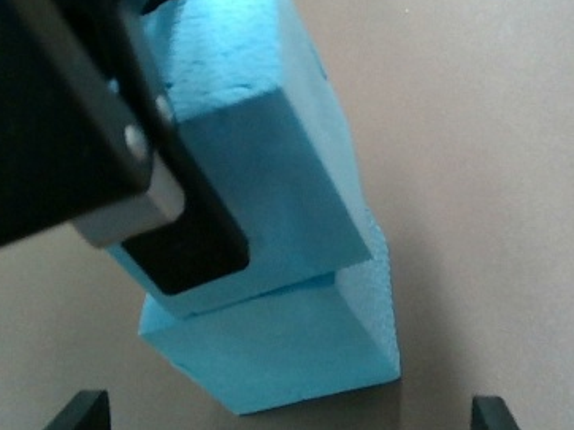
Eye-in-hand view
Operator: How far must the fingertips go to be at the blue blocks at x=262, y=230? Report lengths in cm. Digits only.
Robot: 5.1
